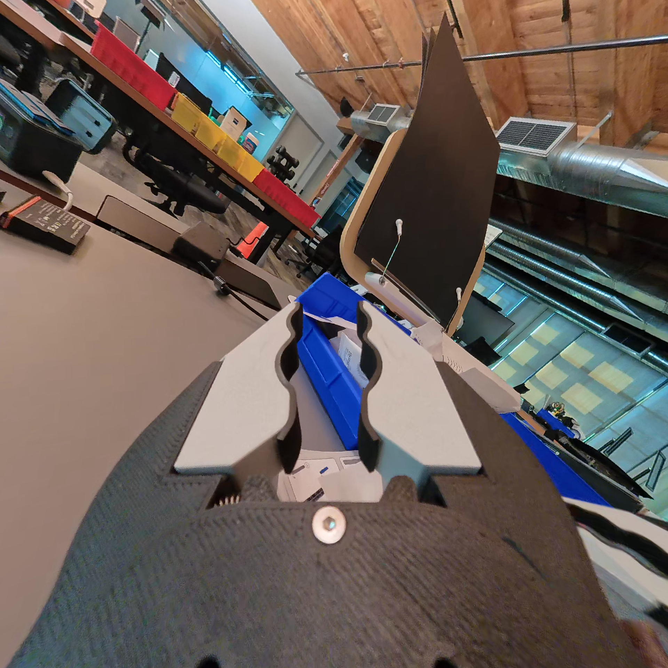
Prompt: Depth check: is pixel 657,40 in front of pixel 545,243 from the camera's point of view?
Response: yes

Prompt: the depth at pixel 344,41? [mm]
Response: about 4337 mm

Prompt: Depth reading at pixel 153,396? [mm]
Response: about 176 mm

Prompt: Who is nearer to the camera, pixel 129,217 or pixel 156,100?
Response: pixel 129,217

